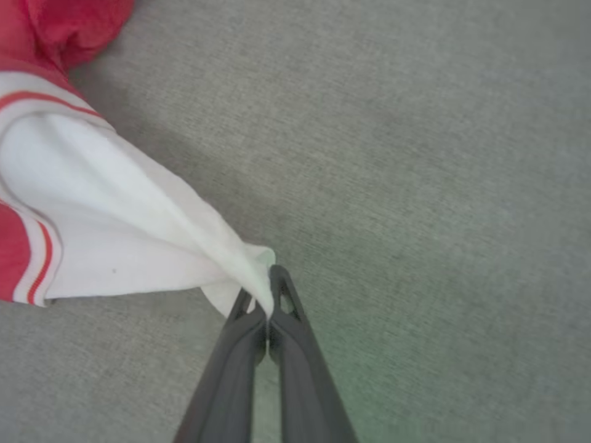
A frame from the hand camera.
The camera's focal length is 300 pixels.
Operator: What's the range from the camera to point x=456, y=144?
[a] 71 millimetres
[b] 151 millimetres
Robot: b
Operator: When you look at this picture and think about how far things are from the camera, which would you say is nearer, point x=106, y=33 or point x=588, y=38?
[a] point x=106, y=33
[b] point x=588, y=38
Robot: a
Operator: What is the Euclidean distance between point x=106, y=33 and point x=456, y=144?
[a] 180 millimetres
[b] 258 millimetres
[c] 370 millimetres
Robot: a
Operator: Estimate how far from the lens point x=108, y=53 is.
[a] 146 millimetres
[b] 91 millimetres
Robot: a
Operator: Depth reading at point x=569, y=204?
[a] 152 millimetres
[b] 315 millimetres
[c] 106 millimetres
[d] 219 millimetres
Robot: a
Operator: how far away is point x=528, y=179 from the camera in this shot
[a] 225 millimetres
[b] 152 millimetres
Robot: b
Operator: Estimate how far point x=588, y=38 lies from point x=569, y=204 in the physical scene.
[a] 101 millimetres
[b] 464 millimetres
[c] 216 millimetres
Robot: a
